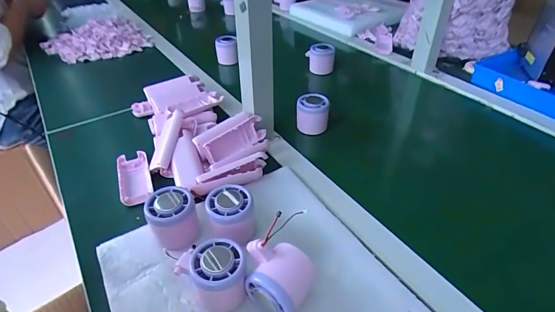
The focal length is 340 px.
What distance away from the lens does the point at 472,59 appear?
80.7 centimetres

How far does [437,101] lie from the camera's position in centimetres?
83.3

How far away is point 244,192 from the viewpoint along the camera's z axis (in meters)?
0.41

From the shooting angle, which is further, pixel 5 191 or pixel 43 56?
pixel 43 56

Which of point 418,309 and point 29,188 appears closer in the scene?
point 418,309

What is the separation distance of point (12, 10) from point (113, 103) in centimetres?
42.2

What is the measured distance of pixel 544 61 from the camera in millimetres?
700

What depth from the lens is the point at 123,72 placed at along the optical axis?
3.192 feet

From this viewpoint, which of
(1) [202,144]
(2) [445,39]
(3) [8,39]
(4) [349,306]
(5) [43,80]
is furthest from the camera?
(5) [43,80]

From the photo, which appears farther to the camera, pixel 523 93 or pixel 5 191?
pixel 5 191

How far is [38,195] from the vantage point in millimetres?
803

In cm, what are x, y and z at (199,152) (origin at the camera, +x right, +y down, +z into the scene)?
(-12.0, -0.6, 53.0)

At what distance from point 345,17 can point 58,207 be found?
952mm

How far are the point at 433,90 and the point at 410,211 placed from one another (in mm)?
354

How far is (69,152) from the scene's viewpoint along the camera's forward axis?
2.649 feet

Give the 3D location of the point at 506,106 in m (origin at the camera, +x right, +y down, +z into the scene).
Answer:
(0.458, -0.100, 0.689)

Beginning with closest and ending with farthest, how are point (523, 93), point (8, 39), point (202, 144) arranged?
1. point (202, 144)
2. point (523, 93)
3. point (8, 39)

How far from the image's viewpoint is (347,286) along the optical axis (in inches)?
14.56

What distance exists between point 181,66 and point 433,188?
762 mm

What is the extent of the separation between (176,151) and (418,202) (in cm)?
70.9

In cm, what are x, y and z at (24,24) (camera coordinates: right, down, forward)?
(-77.0, -40.0, 104.9)

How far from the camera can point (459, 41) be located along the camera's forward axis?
0.76 m

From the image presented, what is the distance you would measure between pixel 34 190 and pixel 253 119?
0.59 meters
